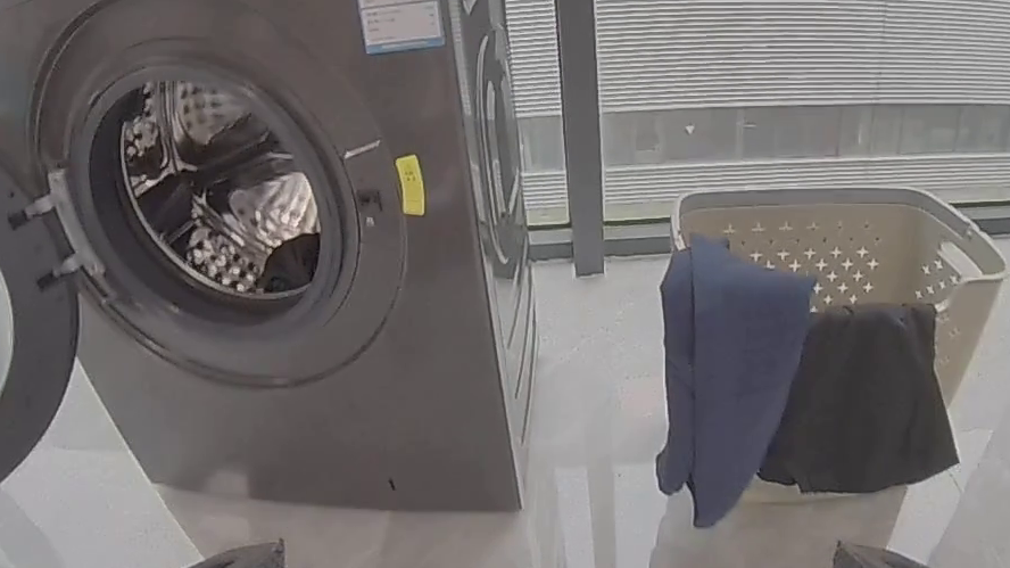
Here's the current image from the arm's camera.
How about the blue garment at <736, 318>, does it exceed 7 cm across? Yes
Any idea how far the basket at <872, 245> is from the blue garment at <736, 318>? About 38.3 cm
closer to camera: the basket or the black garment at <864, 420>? The black garment
